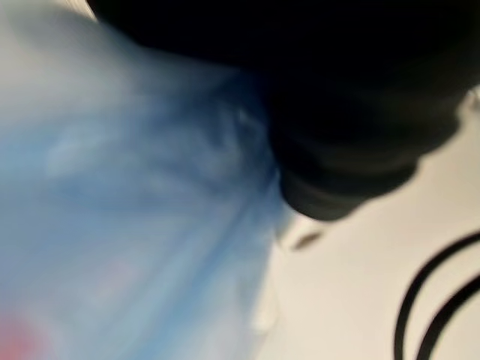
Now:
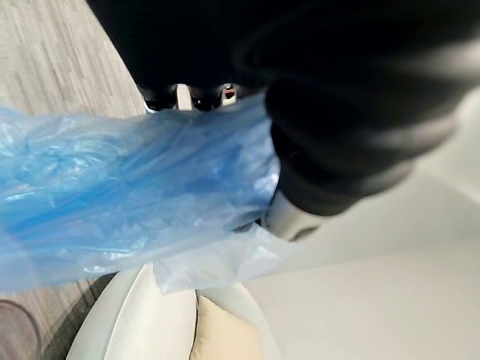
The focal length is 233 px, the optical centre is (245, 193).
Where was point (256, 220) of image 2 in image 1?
moved
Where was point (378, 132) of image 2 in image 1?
on the gripper
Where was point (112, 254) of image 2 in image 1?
moved
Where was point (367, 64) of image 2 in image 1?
on the gripper
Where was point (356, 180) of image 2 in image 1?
on the gripper
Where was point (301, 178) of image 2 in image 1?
on the gripper
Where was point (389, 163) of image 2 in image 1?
on the gripper
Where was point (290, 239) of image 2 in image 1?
on the gripper
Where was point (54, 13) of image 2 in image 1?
out of view
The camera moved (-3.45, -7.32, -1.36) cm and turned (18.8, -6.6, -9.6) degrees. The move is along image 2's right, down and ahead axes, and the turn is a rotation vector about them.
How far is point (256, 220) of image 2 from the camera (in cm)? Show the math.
In image 1: it moved, so can't triangulate
Depth ≈ 11.6 cm
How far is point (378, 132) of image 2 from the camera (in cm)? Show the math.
In image 1: it moves with the camera, so can't triangulate
Depth ≈ 4.9 cm
